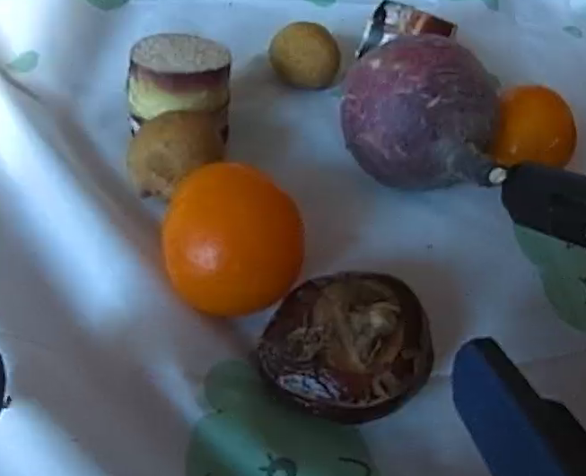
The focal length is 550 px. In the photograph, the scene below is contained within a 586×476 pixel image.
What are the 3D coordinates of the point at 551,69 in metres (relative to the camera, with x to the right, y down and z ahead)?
(0.125, -0.076, 0.232)

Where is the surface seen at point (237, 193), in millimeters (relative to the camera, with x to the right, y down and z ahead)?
(-13, -11, 131)

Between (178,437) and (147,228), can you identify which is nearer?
(178,437)

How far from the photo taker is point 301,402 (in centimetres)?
11.9

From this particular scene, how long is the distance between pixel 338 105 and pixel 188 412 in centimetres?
12.5

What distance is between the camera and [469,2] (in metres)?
0.248

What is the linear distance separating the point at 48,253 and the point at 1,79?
83 millimetres

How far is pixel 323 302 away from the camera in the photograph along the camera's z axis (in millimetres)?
123

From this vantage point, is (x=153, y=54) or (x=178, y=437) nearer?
(x=178, y=437)

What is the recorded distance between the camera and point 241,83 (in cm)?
20.0

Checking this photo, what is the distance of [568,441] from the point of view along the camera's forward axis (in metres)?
0.074

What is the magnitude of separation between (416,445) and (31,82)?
6.89 inches

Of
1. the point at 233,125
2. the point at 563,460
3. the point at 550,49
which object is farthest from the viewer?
the point at 550,49

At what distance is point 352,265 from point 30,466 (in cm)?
10.0

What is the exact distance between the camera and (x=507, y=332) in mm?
147

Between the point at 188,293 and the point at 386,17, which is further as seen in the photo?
the point at 386,17

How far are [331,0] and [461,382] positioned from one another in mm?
197

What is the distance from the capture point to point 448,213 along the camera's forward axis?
0.565ft

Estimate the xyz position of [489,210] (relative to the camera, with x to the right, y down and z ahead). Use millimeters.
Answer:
(66, -8, 174)

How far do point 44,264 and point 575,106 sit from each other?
0.718ft

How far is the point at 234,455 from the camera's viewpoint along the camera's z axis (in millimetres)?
116

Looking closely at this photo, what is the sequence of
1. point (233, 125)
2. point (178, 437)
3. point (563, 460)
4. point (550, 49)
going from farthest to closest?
point (550, 49)
point (233, 125)
point (178, 437)
point (563, 460)

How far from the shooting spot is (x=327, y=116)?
0.637 ft
